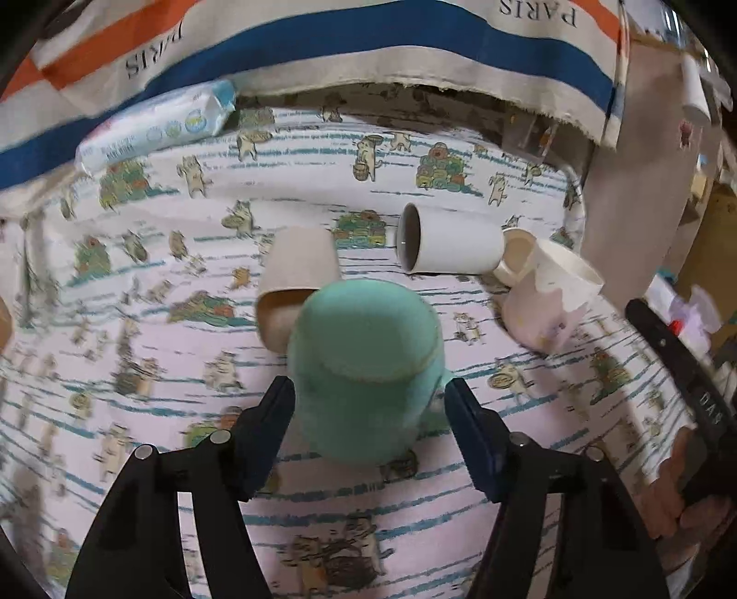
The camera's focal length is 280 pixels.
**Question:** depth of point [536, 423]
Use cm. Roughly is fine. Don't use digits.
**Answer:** eighteen centimetres

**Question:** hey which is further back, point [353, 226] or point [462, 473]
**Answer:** point [353, 226]

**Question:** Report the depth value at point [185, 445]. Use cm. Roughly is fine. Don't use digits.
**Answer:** fifteen centimetres

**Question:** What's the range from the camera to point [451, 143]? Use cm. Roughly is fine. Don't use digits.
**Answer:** twenty-nine centimetres

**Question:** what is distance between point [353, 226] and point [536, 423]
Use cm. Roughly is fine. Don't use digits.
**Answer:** twenty-nine centimetres

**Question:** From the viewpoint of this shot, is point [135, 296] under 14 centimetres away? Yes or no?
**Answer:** no

